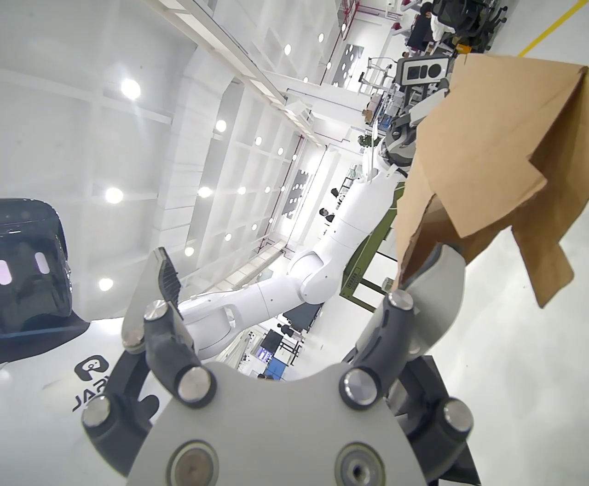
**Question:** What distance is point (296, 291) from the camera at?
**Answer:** 51.6 centimeters

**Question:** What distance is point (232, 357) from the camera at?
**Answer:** 524.3 centimeters

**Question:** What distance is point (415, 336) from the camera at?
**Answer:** 7.8 centimeters

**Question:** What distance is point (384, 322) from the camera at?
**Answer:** 7.3 centimeters

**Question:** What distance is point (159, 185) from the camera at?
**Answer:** 398.8 centimeters

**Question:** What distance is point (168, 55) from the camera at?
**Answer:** 333.8 centimeters

